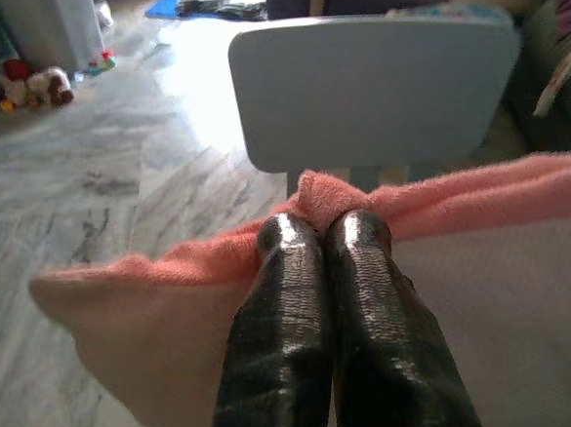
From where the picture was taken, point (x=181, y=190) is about 120 cm away.
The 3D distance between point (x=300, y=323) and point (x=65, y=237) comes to 117 cm.
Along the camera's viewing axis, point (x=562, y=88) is 107 cm out.
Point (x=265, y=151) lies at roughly 52 cm from the camera.
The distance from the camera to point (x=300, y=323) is 6 cm.
